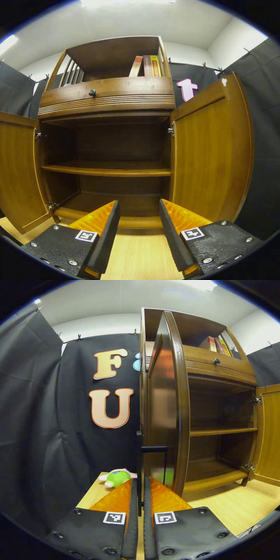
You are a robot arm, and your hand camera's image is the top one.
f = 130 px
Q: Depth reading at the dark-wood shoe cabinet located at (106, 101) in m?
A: 0.396 m
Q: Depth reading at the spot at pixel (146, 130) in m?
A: 0.759 m
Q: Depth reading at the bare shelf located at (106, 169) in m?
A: 0.452 m
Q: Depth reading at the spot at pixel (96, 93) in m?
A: 0.401 m
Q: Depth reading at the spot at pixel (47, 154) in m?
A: 0.451 m
